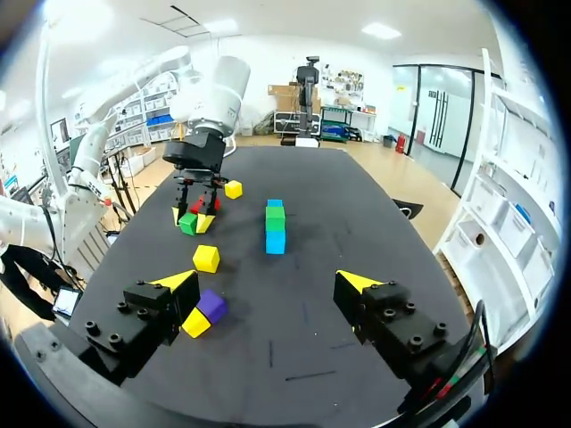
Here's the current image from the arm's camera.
**Ranking the spot at x=293, y=118 and the spot at x=412, y=234 by distance from the camera, which comes out farther?**
The spot at x=293, y=118

**How far does the spot at x=330, y=88 lie from the point of view of this shot?**
372 cm

**Is the camera more than 42 cm away from the spot at x=218, y=80?**
No

**Give me the range from the camera to the spot at x=323, y=133.**
380 cm

